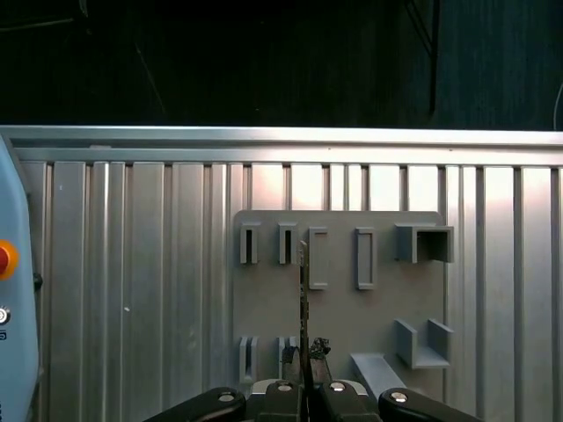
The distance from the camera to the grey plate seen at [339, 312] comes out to 0.34 m.
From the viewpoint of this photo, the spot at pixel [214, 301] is 0.35 m away.
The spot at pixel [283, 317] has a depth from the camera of 0.34 m.
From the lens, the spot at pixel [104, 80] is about 1.15 m away.
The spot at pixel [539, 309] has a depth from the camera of 0.35 m.
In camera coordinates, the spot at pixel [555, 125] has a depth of 1.19 m.
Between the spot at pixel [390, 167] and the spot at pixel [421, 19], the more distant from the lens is the spot at pixel [421, 19].
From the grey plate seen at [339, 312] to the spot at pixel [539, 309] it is 0.21 m.
